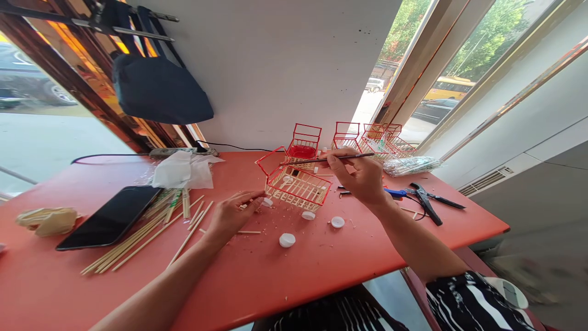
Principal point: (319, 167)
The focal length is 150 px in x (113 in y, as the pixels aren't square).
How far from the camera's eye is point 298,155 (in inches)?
21.81

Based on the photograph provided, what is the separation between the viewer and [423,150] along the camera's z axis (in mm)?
1217

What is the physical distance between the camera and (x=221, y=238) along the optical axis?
0.26 meters

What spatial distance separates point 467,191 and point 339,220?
57.3 centimetres

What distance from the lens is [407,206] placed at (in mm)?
448

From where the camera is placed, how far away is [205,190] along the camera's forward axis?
16.18 inches

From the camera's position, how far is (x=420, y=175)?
604 millimetres

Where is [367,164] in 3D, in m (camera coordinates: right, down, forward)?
(0.068, -0.005, 0.210)

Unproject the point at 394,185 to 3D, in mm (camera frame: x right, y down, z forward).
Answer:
(270, 89, 530)

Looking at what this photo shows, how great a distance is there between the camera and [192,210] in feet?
1.14

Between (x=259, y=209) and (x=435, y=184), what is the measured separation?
63.3 cm

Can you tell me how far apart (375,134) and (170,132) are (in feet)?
2.78

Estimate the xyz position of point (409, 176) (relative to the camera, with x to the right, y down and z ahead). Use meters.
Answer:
(0.364, 0.049, 0.591)

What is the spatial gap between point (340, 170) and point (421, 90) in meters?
0.69

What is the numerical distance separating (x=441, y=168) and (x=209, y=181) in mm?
857

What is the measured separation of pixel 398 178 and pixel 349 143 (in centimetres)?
26.9

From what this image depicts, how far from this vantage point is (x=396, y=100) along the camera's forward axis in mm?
735

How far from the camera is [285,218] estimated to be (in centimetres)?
36.0
